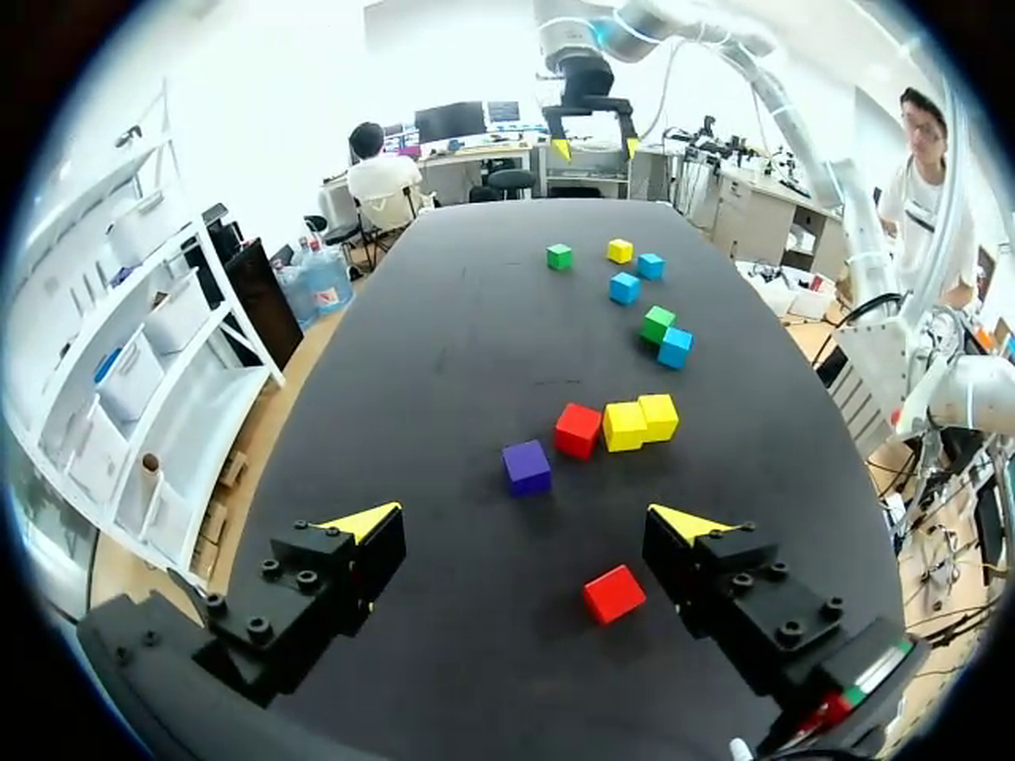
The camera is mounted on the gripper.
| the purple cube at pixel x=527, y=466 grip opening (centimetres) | 3.1 |
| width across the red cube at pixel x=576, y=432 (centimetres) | 3.3 |
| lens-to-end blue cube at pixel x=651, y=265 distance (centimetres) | 46.1 |
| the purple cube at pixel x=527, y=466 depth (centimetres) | 24.5 |
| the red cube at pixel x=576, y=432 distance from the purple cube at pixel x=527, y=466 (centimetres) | 5.0 |
